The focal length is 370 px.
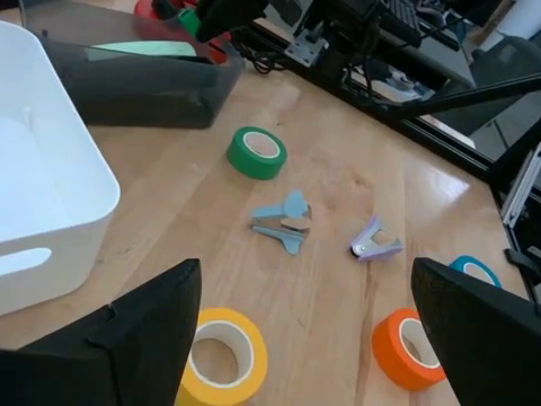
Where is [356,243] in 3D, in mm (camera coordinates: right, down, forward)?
(88, 41, 371)

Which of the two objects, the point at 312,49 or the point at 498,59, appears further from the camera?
the point at 498,59

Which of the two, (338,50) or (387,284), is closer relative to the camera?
(387,284)

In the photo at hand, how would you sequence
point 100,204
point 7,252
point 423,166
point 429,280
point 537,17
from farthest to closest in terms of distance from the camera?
point 537,17 > point 423,166 > point 100,204 > point 7,252 > point 429,280

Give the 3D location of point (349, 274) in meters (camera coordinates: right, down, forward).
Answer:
(0.077, 0.069, 0.352)

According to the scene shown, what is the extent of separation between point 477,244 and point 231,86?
1.263 feet

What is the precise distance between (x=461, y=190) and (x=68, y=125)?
56.9 cm

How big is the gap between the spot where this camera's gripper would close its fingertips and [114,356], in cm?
6.2

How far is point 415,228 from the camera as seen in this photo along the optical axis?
45.7cm

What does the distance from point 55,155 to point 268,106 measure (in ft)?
1.023

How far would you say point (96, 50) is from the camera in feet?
0.950

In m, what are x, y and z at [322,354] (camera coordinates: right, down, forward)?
(0.040, 0.117, 0.280)

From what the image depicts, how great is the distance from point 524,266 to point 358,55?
0.417m

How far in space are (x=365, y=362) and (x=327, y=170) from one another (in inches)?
9.51

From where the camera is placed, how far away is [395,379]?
0.941ft

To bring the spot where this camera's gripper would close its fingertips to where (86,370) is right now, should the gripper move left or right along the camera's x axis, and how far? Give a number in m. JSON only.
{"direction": "left", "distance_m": 0.037}

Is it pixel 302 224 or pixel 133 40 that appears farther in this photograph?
pixel 133 40

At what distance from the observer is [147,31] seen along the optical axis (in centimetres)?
42.8

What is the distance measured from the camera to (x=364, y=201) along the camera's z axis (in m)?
0.451

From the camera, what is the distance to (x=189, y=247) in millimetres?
298

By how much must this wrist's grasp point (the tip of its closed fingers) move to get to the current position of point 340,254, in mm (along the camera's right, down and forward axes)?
(61, 31, 258)

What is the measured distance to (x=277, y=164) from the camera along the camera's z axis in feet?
1.291

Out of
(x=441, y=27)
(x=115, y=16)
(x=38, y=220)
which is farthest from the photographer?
(x=441, y=27)

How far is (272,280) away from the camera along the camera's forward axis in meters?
0.309

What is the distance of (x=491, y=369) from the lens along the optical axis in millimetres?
73

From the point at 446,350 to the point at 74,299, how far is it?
0.736ft

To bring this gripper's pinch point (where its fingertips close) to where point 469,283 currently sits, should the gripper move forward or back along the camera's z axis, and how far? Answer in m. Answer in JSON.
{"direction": "back", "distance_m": 0.024}
